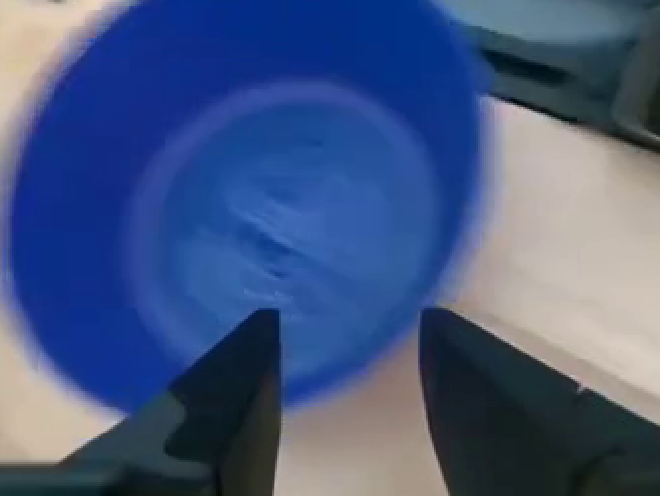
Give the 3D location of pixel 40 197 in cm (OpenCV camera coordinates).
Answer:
(-7.8, -1.4, 16.7)

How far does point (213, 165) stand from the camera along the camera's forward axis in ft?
0.649

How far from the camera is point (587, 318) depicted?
0.519ft

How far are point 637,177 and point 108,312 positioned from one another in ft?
0.469

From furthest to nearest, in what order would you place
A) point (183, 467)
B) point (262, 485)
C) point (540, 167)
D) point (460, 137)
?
point (540, 167), point (460, 137), point (262, 485), point (183, 467)

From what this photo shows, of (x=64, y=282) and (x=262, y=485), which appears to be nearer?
(x=262, y=485)

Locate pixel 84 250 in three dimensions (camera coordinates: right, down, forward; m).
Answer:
(-0.068, 0.001, 0.174)

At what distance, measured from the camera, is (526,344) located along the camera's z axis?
160 mm

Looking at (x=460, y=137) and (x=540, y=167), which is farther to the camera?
(x=540, y=167)

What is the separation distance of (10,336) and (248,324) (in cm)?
13.5

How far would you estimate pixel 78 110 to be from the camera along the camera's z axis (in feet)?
0.579

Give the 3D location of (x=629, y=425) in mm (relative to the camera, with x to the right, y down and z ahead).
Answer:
(30, 18, 67)

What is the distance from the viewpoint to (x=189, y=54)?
0.602ft

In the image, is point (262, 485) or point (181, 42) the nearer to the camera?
point (262, 485)

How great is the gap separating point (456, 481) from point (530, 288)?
0.274 ft

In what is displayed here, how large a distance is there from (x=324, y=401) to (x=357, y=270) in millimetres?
35

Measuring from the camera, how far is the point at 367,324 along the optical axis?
0.168m

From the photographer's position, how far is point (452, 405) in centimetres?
8.9

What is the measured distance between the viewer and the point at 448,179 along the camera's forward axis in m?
0.164

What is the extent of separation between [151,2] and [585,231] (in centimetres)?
12.9

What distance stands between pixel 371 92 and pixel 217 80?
0.155 feet

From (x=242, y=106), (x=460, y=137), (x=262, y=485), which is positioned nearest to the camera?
(x=262, y=485)

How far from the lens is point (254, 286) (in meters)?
0.181
